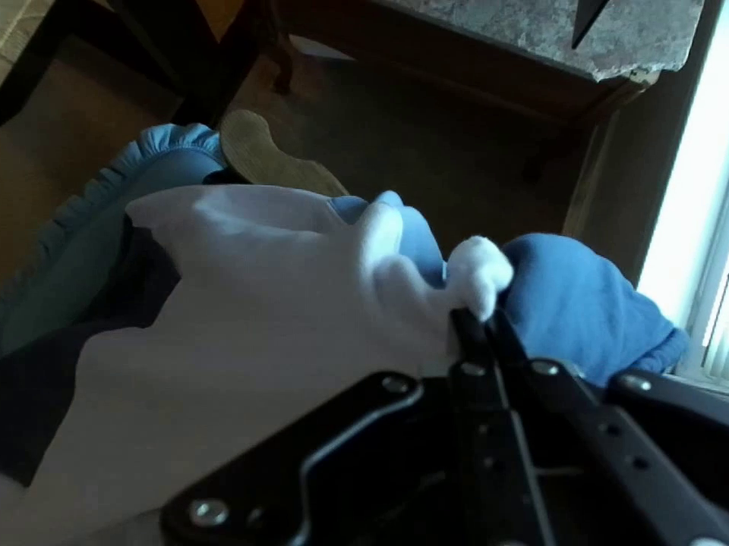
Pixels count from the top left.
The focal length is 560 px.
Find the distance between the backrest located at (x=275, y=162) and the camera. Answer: ~60.4 cm
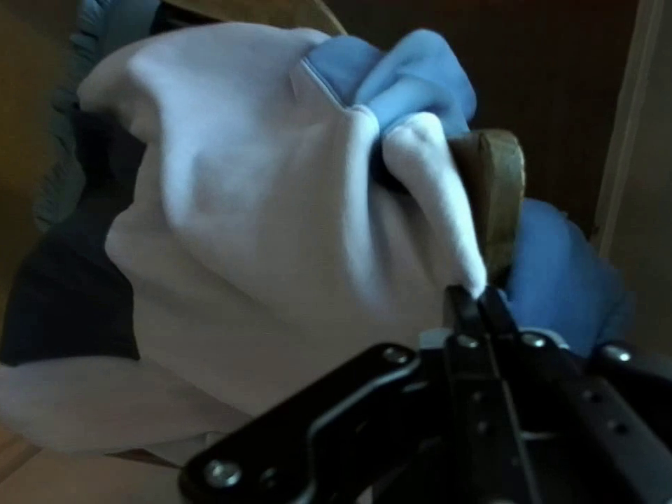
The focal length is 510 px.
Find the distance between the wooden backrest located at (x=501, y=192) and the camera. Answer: ~19.8 cm
